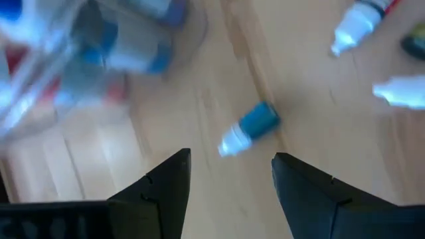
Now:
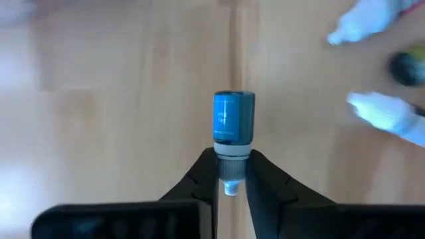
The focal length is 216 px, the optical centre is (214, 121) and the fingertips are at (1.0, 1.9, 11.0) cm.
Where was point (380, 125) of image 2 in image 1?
[415, 105]
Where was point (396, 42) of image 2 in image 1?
[402, 28]
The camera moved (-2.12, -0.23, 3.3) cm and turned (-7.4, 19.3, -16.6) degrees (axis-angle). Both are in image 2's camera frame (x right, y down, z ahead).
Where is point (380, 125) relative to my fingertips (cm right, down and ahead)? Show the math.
Match in image 1: (415, 105)
Lens distortion: small
Without the rotation = (415, 105) rotated by (7.4, -19.3, 16.6) degrees = (310, 121)
Disparity in x = 310 - 380 = -70 px
Pixels from centre = 310 - 214 = 96 px
Depth = (focal length * move right - pixels from centre * move ahead) / disparity = (216 * (-2.12) - 96 * 3.3) / (-70) = (-457.92 - 316.8) / (-70) = -774.72 / (-70) = 11.1 cm
Right of the camera = (x - centre x) * depth / focal length = (380 - 214) * 11.1 / 216 = 8.5 cm
Down from the camera = (y - centre y) * depth / focal length = (125 - 121) * 11.1 / 216 = 0.2 cm
From the fingertips = (right, down, depth) - fingertips = (8.5, 0.2, 11.1) - (1.0, 1.9, 11.0) = (7.5, -1.7, 0.1) cm
Between the fingers? no
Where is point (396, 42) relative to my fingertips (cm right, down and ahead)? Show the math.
Match in image 1: (402, 28)
Lens distortion: small
Without the rotation = (402, 28) rotated by (7.4, -19.3, 16.6) degrees = (323, 57)
Disparity in x = 323 - 396 = -73 px
Pixels from centre = 323 - 214 = 109 px
Depth = (focal length * move right - pixels from centre * move ahead) / disparity = (216 * (-2.12) - 109 * 3.3) / (-73) = (-457.92 - 359.7) / (-73) = -817.62 / (-73) = 11.2 cm
Right of the camera ~ 9.6 cm
Down from the camera ~ -4.2 cm
From the fingertips = (right, down, depth) - fingertips = (9.6, -4.2, 11.2) - (1.0, 1.9, 11.0) = (8.6, -6.1, 0.2) cm
Between the fingers? no
